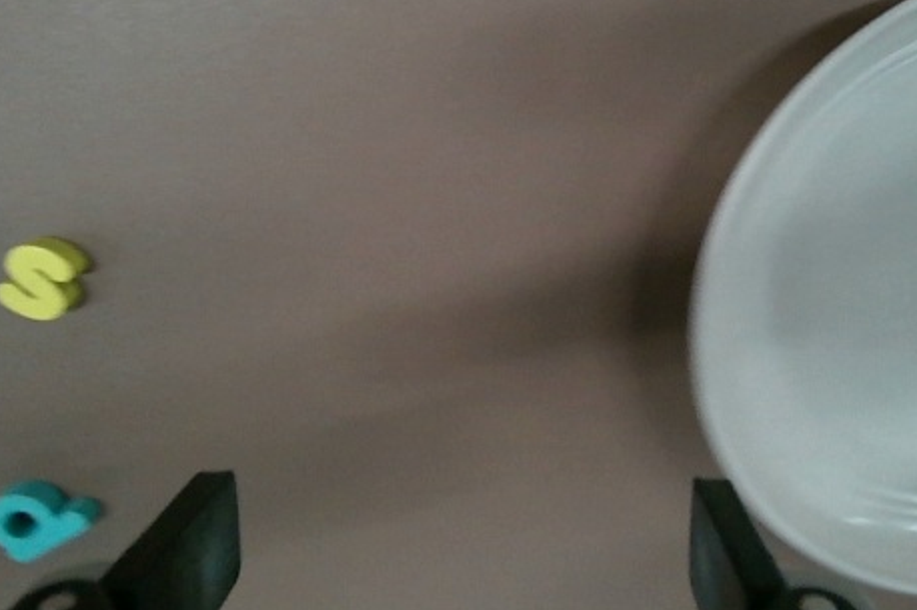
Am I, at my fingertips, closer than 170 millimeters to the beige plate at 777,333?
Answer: Yes
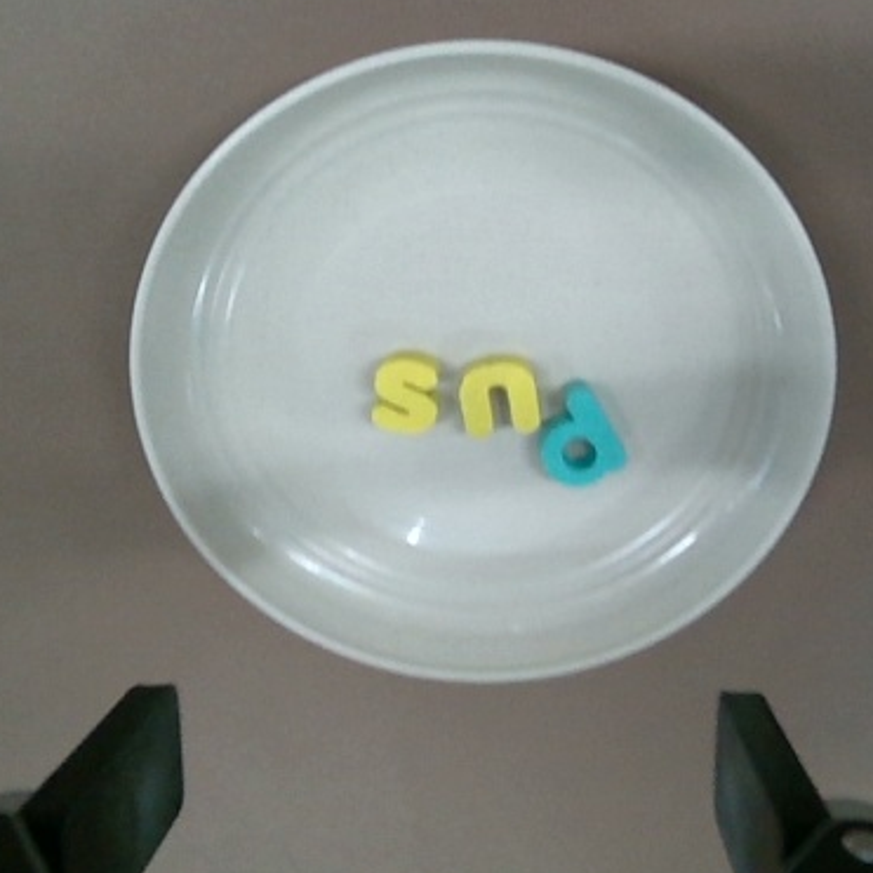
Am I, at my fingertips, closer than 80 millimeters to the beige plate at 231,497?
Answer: No
